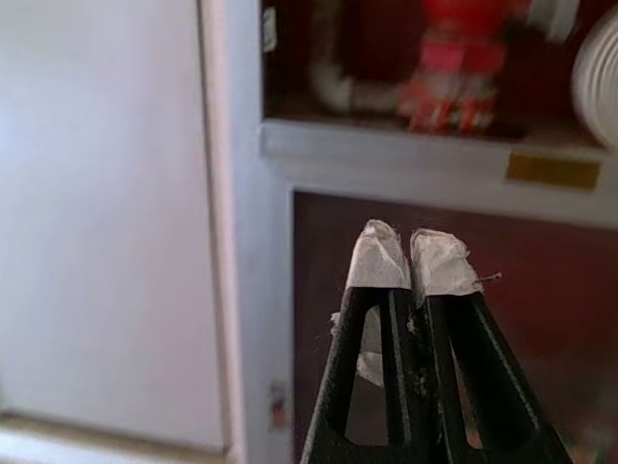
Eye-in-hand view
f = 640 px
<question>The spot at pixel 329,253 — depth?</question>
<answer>The depth of the spot at pixel 329,253 is 75.7 centimeters.</answer>
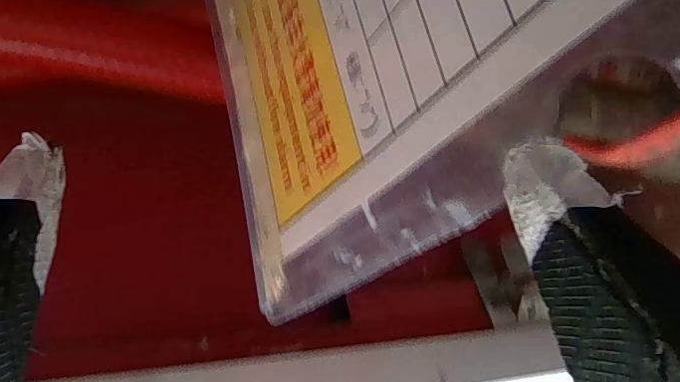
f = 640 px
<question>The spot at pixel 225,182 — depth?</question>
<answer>The depth of the spot at pixel 225,182 is 27.8 centimeters.</answer>
